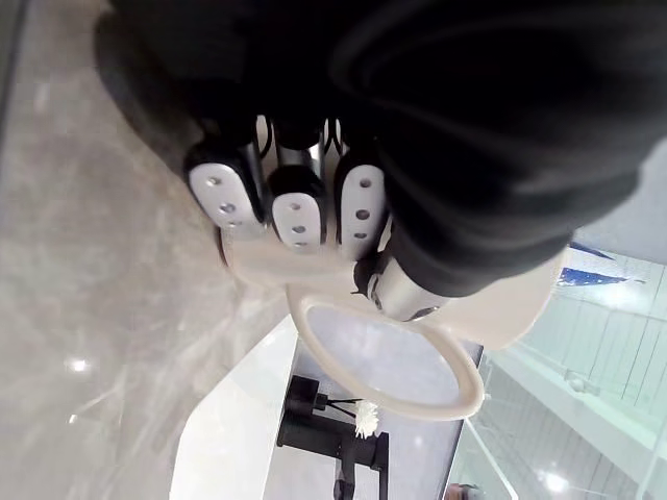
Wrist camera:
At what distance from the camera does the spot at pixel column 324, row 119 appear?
3.3 inches
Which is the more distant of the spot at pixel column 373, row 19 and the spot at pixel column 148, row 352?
the spot at pixel column 148, row 352
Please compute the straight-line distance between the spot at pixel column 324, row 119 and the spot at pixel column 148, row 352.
3.6 inches
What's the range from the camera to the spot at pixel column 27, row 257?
2.3 inches
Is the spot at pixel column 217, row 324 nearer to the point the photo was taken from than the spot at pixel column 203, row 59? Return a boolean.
false
